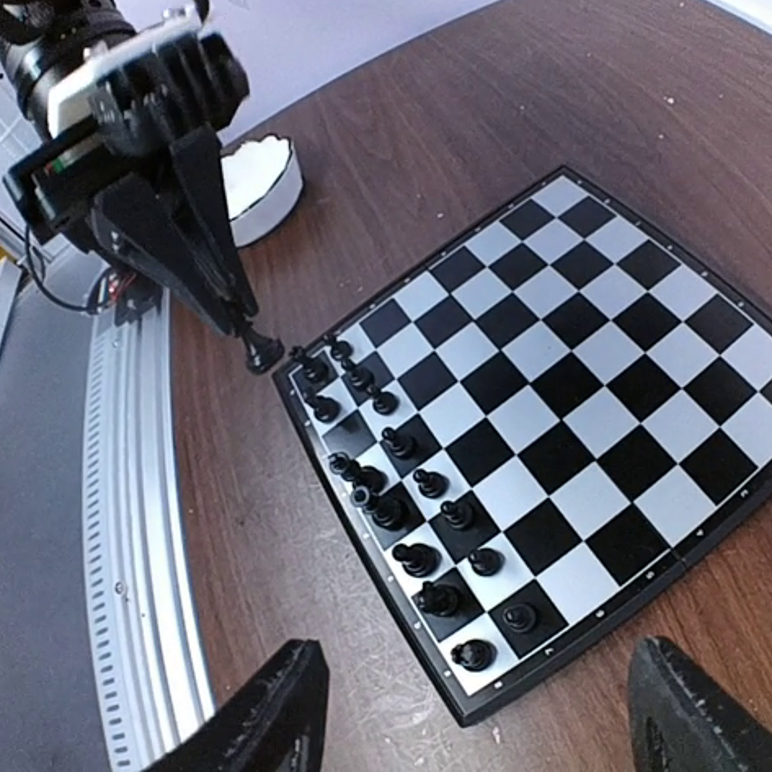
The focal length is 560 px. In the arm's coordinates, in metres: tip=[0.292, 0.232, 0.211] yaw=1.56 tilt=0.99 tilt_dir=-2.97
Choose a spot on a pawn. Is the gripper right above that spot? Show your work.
Pawn: at (323, 408)
Spot straight below the gripper: (584, 674)
Error right in the image ≈ -0.154 m
Error up in the image ≈ 0.169 m
Image right, in the arm's axes = (cos(yaw), sin(yaw)) = (cos(1.56), sin(1.56)) = (0.011, 1.000)
Image up, in the arm's axes = (-sin(yaw), cos(yaw)) = (-1.000, 0.011)
Move = error right × image right + error up × image up = -0.154 × (0.011, 1.000) + 0.169 × (-1.000, 0.011) = (-0.171, -0.152) m
Target = tip + move = (0.292, 0.232) + (-0.171, -0.152) = (0.121, 0.080) m
Length of the move = √((-0.171)² + (-0.152)²) = 0.229 m
Lined up (within 0.02 m)? 0.229 ≥ 0.02, so no
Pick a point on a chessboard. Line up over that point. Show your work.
Chessboard: at (545, 421)
Spot straight below the gripper: (584, 674)
Error right in the image ≈ -0.010 m
Error up in the image ≈ 0.141 m
Image right, in the arm's axes = (cos(yaw), sin(yaw)) = (cos(1.56), sin(1.56)) = (0.011, 1.000)
Image up, in the arm's axes = (-sin(yaw), cos(yaw)) = (-1.000, 0.011)
Move = error right × image right + error up × image up = -0.010 × (0.011, 1.000) + 0.141 × (-1.000, 0.011) = (-0.141, -0.008) m
Target = tip + move = (0.292, 0.232) + (-0.141, -0.008) = (0.151, 0.224) m
Length of the move = √((-0.141)² + (-0.008)²) = 0.141 m
Lined up to begin with (within 0.02 m)? 0.141 ≥ 0.02, so no
